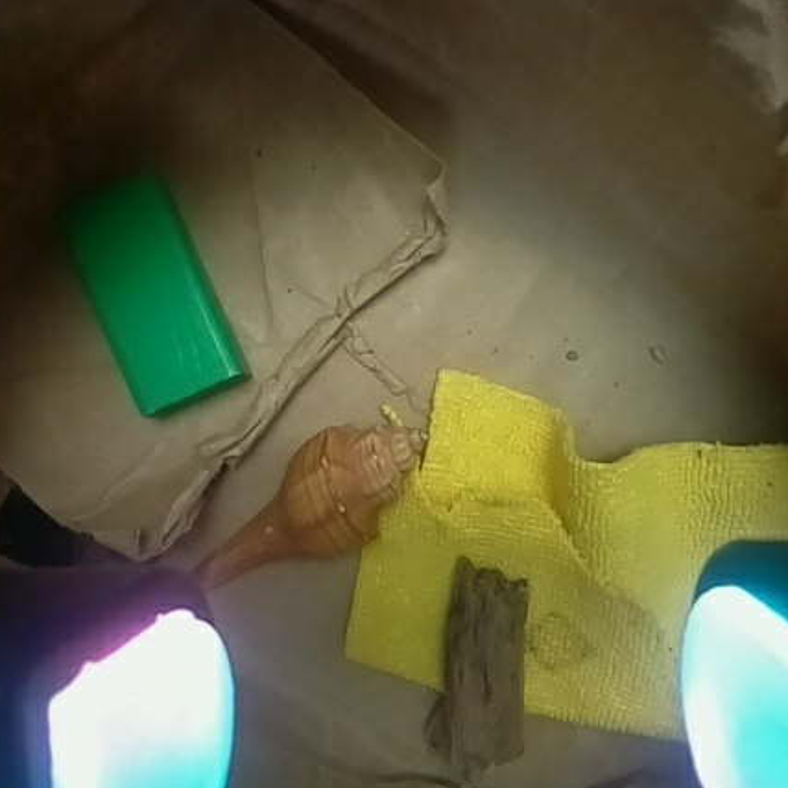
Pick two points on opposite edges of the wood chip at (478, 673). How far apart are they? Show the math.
Real size ≈ 2.2 cm
Edge pixels: (446, 672), (525, 676)
Apparent size = sqrt((525 - 446)^2 + (676 - 672)^2) = 79 px
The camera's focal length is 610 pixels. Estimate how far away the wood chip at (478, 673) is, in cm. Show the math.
Distance = focal length * real size / apparent size = 610 * 2.2 / 79 = 17.0 cm
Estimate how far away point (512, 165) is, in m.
0.179
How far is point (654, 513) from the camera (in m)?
0.166
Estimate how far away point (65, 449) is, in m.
0.171
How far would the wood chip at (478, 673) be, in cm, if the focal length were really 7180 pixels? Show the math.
Distance = focal length * real size / apparent size = 7180 * 2.2 / 79 = 199.9 cm
